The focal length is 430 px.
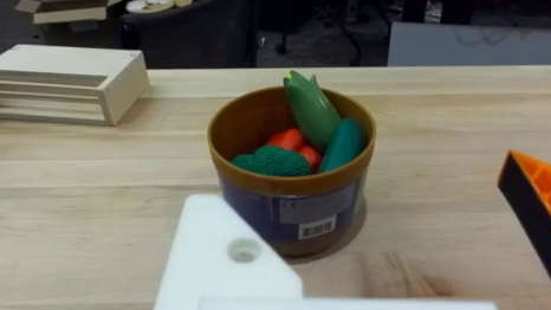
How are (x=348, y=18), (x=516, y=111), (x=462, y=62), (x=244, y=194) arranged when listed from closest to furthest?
(x=244, y=194) → (x=516, y=111) → (x=462, y=62) → (x=348, y=18)

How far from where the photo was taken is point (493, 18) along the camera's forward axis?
59.09 inches

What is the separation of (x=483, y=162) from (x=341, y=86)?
22.7cm

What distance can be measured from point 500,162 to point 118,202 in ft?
1.322

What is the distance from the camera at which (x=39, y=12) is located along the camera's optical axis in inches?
112.35

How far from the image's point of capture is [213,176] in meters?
0.460

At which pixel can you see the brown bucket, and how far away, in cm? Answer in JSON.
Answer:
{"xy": [292, 183], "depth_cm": 30.2}

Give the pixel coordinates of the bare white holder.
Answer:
(225,273)

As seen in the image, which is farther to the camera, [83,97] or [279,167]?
[83,97]

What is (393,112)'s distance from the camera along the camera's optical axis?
55.0 centimetres

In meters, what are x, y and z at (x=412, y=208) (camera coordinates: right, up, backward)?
(0.132, -0.052, -0.409)

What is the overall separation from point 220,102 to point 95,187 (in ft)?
0.666

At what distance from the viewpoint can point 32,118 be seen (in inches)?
22.29

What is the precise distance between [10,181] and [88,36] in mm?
2788

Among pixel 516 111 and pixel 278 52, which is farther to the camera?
pixel 278 52

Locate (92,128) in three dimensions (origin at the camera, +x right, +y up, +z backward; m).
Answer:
(-0.226, 0.033, -0.547)

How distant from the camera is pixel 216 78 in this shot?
64.4 centimetres

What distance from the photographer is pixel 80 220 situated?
16.41 inches

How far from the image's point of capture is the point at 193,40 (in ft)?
3.417
